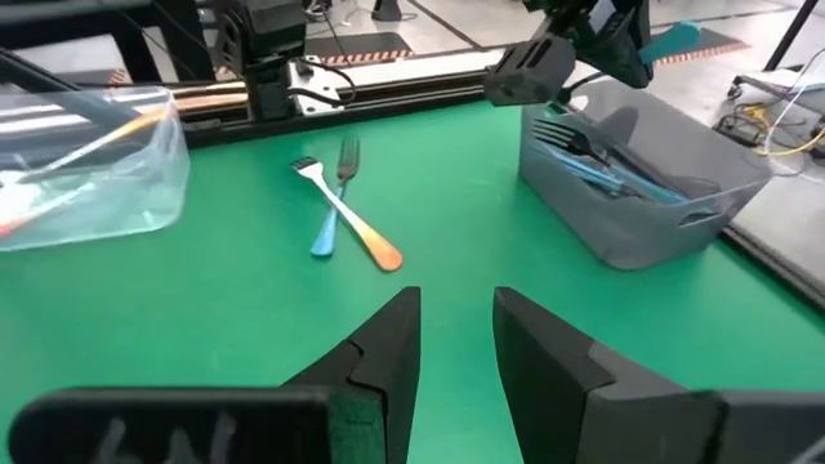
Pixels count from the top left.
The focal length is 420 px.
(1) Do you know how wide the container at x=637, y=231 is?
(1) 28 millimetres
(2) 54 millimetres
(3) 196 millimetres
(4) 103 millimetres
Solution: 3
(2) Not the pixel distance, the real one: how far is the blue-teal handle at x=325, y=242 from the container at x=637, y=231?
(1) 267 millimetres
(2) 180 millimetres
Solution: 1
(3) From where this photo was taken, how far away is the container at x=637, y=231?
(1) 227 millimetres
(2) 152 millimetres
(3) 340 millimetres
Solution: 3
